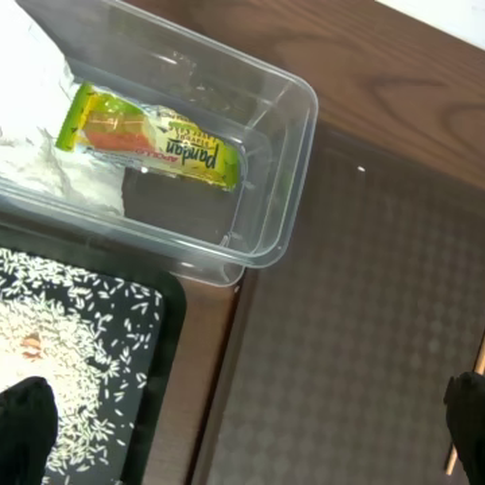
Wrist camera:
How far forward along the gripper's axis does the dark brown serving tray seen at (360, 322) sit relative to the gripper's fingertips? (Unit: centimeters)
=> 24.5 cm.
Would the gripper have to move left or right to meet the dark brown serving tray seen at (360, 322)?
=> Right.
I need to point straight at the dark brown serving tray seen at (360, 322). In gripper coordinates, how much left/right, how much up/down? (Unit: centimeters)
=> Right 9.8 cm; down 16.0 cm.
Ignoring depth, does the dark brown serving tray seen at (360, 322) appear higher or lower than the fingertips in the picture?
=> Higher.
